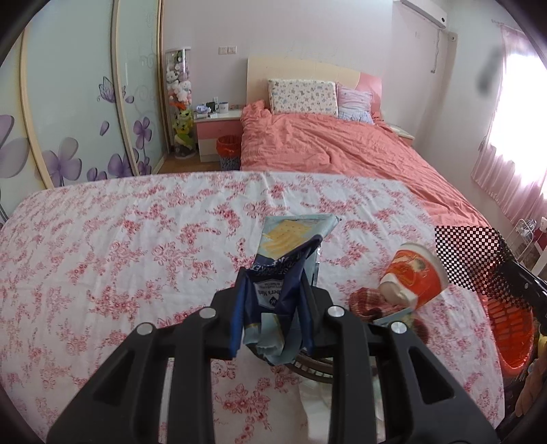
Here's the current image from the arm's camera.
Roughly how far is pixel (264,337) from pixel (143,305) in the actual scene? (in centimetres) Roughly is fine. I get 17 cm.
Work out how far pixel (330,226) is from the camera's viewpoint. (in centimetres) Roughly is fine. Somewhere near 12 cm.
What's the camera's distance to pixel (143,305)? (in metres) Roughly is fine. Roughly 0.18 m.
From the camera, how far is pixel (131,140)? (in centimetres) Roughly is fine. That's 121 cm.
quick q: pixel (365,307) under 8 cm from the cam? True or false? false
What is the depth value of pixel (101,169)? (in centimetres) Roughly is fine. Roughly 91 cm.
